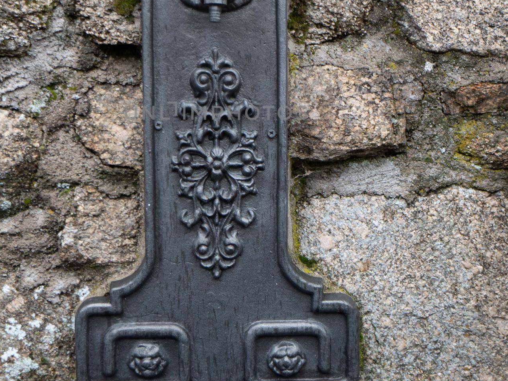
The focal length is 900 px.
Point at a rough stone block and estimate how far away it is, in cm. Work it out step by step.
Pixel: (343, 114)
Endpoints: (293, 108), (404, 121)
Apparent size = sqrt((404 - 293)**2 + (121 - 108)**2) = 112 px
Physical size ~ 12.8 cm
Depth = focal length * physical size / apparent size = 900 * 12.8 / 112 = 102.9 cm
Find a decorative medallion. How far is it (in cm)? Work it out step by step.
Pixel: (216, 161)
Endpoints: (216, 49), (216, 278)
Apparent size = 278 - 49 = 229 px
Physical size ~ 25.5 cm
Depth = focal length * physical size / apparent size = 900 * 25.5 / 229 = 100.2 cm
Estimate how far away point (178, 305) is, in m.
1.012
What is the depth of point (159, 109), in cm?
100.5
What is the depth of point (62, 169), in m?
1.042
